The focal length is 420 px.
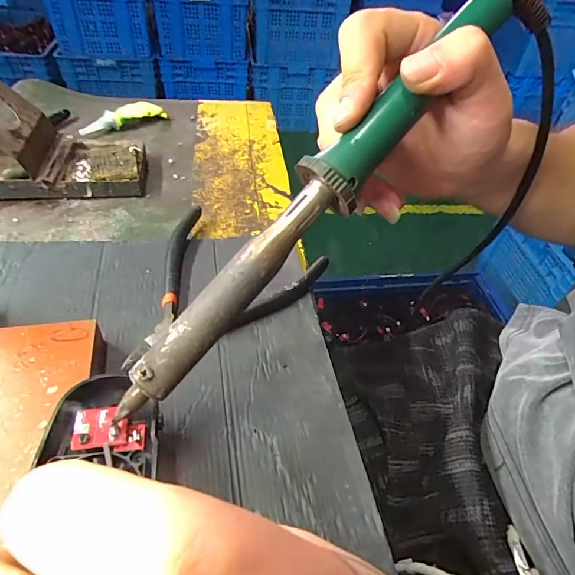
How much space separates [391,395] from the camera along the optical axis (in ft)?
1.127

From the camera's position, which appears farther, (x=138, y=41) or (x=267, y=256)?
(x=138, y=41)

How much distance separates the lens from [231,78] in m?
1.781

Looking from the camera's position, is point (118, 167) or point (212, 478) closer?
point (212, 478)

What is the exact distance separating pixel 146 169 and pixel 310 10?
1.525 meters

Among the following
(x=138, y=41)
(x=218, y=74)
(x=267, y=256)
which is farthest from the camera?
(x=218, y=74)

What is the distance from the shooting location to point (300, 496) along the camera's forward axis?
205 mm

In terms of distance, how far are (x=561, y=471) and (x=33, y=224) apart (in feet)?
1.373

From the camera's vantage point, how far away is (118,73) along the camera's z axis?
167.5 cm

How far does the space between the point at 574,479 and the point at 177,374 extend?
249 mm

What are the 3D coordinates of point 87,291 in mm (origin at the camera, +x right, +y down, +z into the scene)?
(-137, 3, 286)

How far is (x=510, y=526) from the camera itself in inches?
11.22

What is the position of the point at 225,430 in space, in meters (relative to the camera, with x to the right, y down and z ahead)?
(-0.034, 0.078, 0.228)

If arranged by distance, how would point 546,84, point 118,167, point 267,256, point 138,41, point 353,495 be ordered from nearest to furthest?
point 267,256
point 353,495
point 546,84
point 118,167
point 138,41

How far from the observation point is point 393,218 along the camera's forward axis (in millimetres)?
223

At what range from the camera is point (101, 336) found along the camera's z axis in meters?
0.258

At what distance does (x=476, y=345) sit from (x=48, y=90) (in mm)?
527

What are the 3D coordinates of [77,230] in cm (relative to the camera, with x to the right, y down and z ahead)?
(-16.9, -4.6, 33.6)

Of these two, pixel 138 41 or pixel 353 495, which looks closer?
pixel 353 495

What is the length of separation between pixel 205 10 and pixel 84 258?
1626 mm

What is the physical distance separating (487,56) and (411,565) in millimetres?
307

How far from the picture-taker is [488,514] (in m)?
0.265

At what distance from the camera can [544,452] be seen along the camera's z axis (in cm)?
28.6
